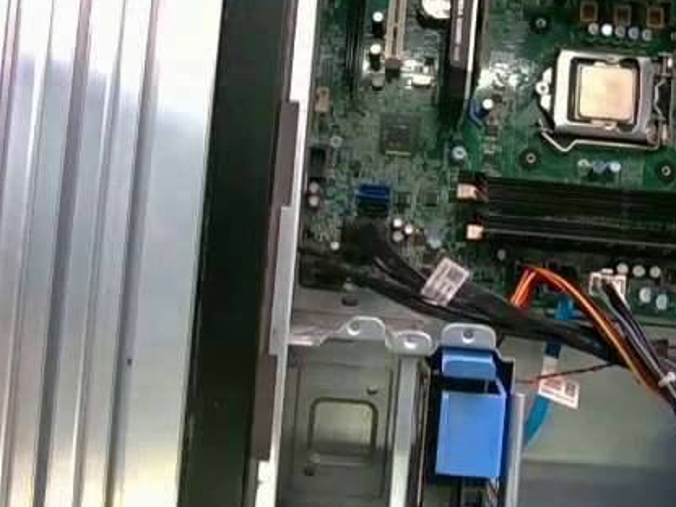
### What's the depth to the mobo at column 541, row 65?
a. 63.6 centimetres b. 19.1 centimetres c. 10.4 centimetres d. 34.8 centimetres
d

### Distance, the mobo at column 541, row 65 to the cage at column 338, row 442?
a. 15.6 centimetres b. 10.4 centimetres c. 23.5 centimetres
c

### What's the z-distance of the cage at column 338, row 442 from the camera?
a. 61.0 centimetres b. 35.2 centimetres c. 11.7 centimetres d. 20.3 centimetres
b

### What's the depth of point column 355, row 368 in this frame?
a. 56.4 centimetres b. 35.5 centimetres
b

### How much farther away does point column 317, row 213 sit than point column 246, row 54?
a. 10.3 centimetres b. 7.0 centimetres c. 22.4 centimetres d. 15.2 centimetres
d

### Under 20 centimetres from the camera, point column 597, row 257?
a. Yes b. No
b

